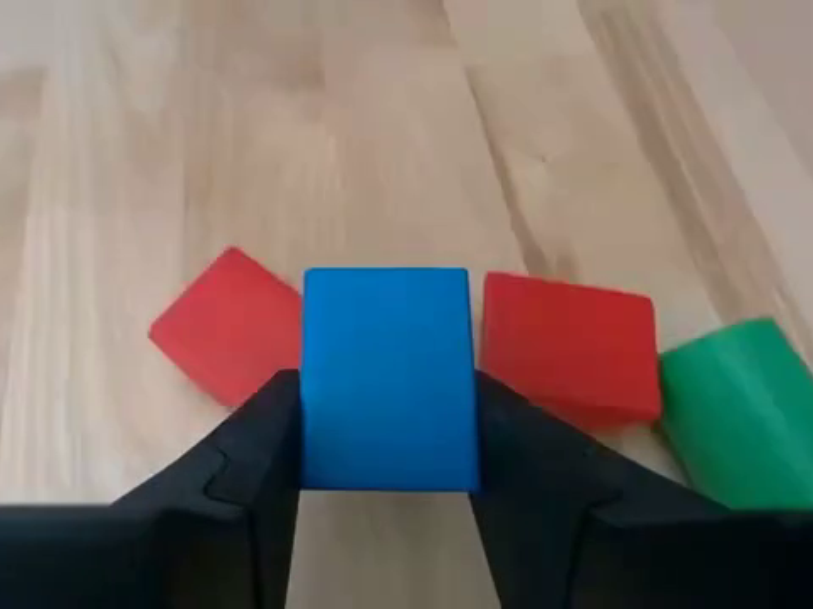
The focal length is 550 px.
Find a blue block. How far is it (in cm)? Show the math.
Pixel: (387, 374)
Opposite edges: (389, 269), (389, 489)
Apparent size = 489 - 269 = 220 px
Physical size ~ 3.6 cm
Depth = focal length * physical size / apparent size = 550 * 3.6 / 220 = 9.0 cm
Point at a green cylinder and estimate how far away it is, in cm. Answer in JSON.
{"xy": [768, 447], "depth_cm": 10.5}
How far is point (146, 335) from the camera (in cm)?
14.3
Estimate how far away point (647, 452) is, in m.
0.130
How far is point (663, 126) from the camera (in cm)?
17.1
